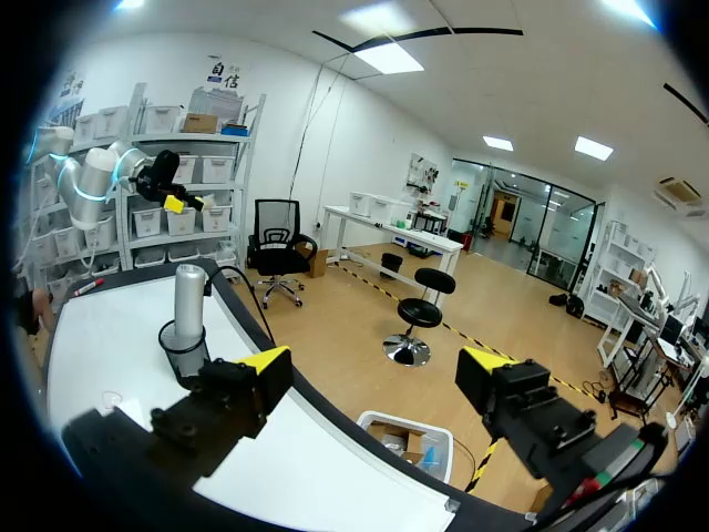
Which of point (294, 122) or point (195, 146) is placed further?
point (294, 122)

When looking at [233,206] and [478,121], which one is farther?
[478,121]

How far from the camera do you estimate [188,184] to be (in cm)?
136.1

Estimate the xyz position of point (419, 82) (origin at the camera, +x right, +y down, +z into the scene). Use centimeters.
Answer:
(67.3, -254.4, 244.7)

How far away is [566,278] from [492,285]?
2862mm

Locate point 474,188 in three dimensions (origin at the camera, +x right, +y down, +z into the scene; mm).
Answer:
(2613, -1938, 5234)

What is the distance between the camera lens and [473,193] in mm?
5265

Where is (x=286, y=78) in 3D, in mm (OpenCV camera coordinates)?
(-982, -2187, 1924)

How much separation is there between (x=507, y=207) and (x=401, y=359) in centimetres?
521.2

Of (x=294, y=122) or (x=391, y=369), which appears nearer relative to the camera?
(x=391, y=369)

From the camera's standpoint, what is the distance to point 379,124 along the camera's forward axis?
328.3 centimetres

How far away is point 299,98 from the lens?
2.173 meters

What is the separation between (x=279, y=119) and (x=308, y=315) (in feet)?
7.091

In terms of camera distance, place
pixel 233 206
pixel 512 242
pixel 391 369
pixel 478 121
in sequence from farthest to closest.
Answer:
1. pixel 512 242
2. pixel 478 121
3. pixel 233 206
4. pixel 391 369

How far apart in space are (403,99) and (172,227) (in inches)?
145.64

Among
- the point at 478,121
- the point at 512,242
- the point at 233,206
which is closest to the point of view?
the point at 233,206

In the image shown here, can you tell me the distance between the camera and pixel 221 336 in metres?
0.408

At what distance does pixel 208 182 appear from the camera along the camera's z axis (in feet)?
4.950

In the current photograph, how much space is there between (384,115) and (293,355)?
3.678 meters

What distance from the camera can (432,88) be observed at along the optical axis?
2.529 metres

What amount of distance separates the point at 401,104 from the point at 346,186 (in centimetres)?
191.6

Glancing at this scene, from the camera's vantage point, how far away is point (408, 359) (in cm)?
158.5

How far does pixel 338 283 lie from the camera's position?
2594mm
